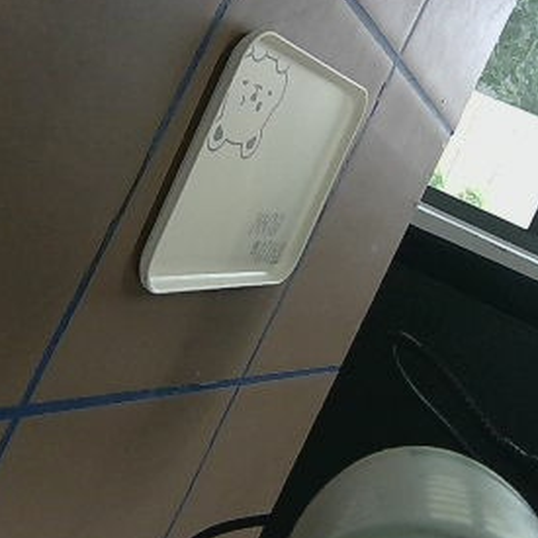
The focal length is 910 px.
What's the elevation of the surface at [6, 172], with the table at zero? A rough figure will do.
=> 0 millimeters.
